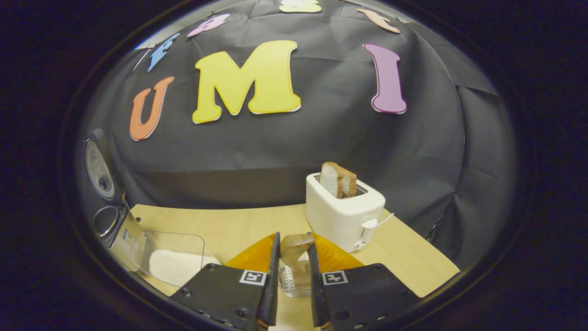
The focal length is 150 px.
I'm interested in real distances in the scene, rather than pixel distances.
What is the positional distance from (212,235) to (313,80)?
584 millimetres

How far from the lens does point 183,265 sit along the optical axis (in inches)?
9.17

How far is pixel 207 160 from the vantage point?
1.412 ft

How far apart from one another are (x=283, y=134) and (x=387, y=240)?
1.474 feet

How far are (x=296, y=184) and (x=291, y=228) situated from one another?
159mm

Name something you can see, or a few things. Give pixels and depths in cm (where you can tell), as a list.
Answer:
- cooker (108,220)
- rice container (170,262)
- holder (289,282)
- wooden spoon (295,250): 11.0 cm
- white toaster (344,214): 25.7 cm

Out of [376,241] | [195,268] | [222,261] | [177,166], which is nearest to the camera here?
[195,268]

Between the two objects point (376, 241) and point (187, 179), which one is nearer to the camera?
point (376, 241)

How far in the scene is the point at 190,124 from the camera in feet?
1.275

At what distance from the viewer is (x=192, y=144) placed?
410 mm

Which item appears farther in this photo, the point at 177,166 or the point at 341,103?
the point at 177,166

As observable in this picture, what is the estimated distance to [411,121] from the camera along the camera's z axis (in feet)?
1.250

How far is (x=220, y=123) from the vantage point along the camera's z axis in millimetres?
393

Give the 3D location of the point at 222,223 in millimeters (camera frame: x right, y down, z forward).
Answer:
(-224, 163, 437)

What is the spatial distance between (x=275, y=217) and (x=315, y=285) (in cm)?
42.8

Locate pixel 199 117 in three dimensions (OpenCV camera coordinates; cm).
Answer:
(-29.7, -22.6, 38.2)

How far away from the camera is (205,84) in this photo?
0.338m

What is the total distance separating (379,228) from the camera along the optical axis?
0.384 m
